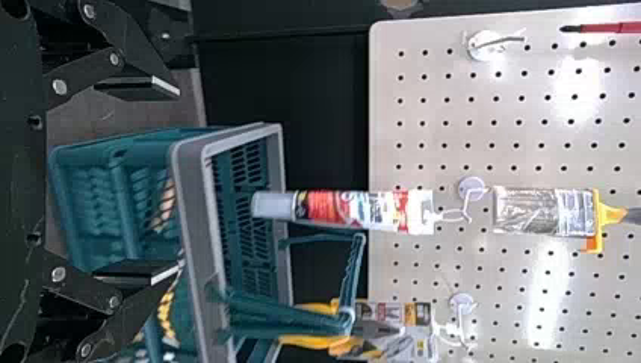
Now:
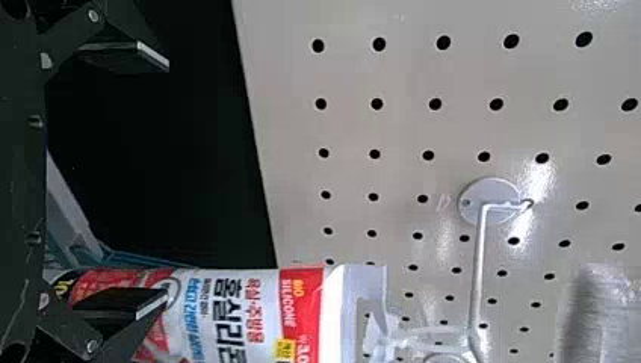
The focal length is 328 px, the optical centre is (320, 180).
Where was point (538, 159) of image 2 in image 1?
[488, 168]
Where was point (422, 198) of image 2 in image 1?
[441, 189]
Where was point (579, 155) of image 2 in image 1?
[504, 166]
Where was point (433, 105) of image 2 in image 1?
[443, 146]
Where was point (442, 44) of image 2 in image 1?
[445, 123]
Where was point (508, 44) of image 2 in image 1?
[468, 124]
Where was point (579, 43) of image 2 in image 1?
[493, 123]
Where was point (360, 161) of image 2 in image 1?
[414, 170]
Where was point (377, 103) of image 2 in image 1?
[421, 145]
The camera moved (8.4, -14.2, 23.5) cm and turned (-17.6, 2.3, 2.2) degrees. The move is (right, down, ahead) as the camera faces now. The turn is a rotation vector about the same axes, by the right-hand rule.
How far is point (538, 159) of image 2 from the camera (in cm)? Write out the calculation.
In image 1: (488, 168)
Lens distortion: small
Without the rotation = (488, 168) rotated by (17.6, -2.3, -2.2) degrees = (479, 57)
Disparity in y = 57 − 159 = -102 px
Pixels from centre = 57 − 180 = -123 px
Depth = (focal length × move down − pixels from centre × move ahead) ÷ disparity = (328 × (-14.2) − (-123) × 23.5) ÷ (-102) = (-4657.6 − (-2890.5)) ÷ (-102) = -1767.1 ÷ (-102) = 17.3 cm
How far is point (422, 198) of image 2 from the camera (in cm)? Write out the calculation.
In image 1: (441, 189)
Lens distortion: small
Without the rotation = (441, 189) rotated by (17.6, -2.3, -2.2) degrees = (429, 82)
Disparity in y = 82 − 198 = -116 px
Pixels from centre = 82 − 180 = -98 px
Depth = (focal length × move down − pixels from centre × move ahead) ÷ disparity = (328 × (-14.2) − (-98) × 23.5) ÷ (-116) = (-4657.6 − (-2303)) ÷ (-116) = -2354.6 ÷ (-116) = 20.3 cm
